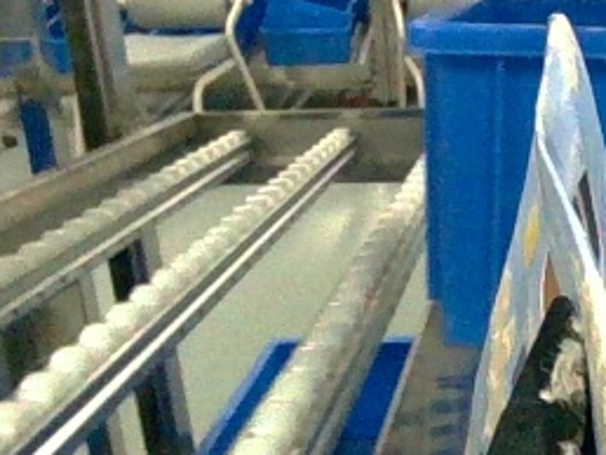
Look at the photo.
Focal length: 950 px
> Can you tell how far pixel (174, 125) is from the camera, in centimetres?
127.0 cm
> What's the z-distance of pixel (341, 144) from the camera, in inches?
48.2 in
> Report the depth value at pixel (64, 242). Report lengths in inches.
35.5 in
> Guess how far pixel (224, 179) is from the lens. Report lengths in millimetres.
1217 mm
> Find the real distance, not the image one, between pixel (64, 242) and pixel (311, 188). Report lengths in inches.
11.0 in
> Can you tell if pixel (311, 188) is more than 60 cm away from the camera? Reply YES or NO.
YES
